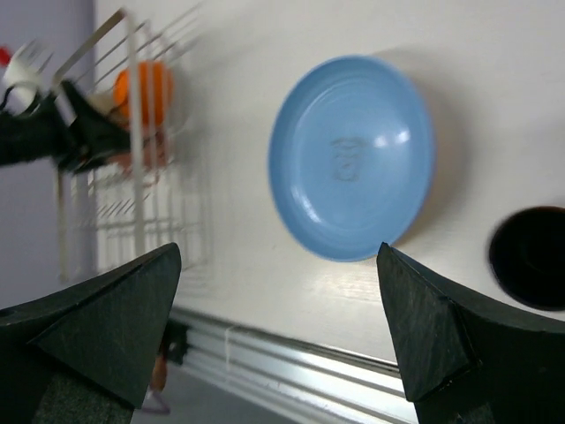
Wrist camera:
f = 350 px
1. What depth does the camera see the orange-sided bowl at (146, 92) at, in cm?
53.5
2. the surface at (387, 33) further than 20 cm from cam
yes
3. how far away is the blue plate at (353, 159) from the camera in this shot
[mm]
351
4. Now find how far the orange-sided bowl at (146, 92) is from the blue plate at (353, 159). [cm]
36.6
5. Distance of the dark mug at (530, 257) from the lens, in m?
0.265
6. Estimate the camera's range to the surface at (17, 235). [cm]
71.3
